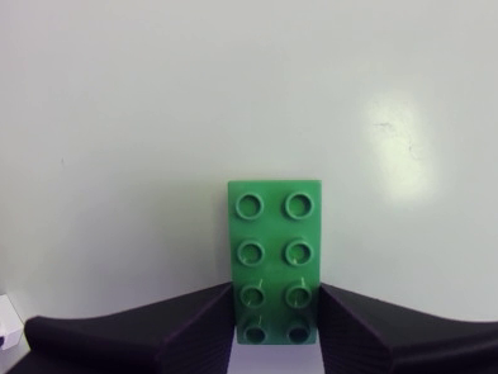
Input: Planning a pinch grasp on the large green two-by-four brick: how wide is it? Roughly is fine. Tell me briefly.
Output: It measures about 3 centimetres.
